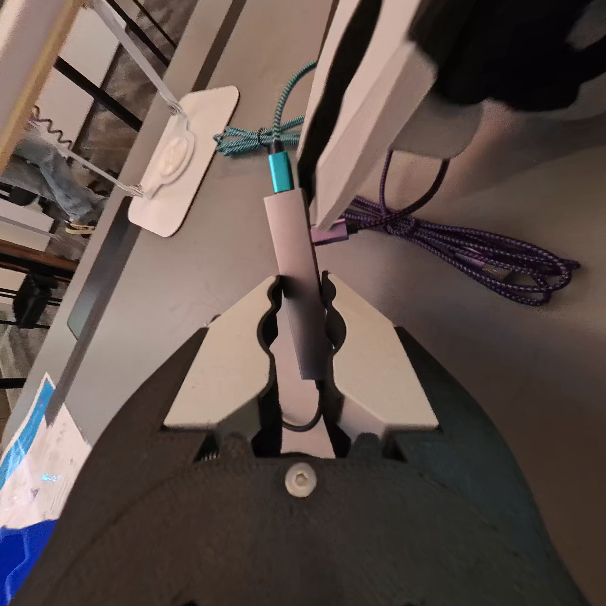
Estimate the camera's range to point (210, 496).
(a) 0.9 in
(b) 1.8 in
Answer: b
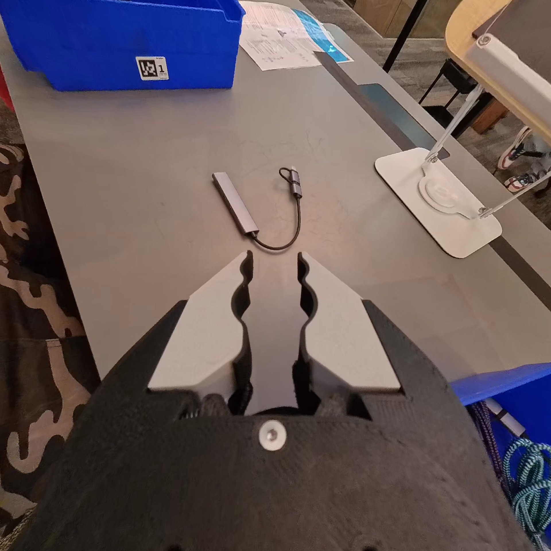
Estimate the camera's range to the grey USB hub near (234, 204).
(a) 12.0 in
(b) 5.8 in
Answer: a
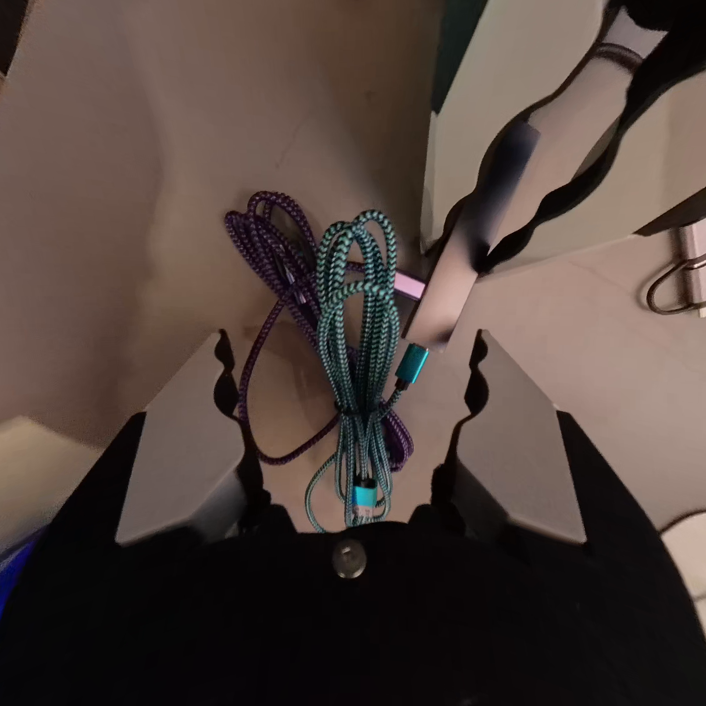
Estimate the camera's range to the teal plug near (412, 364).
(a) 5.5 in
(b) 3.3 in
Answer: a
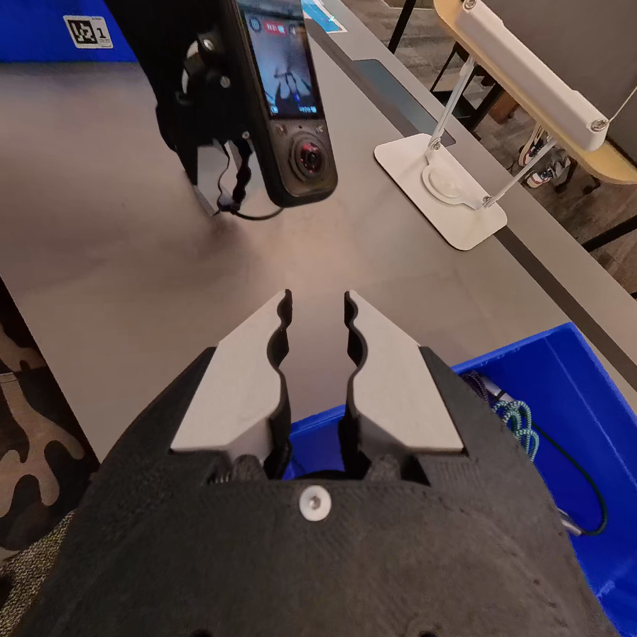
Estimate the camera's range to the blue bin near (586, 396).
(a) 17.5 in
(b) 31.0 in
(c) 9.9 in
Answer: c
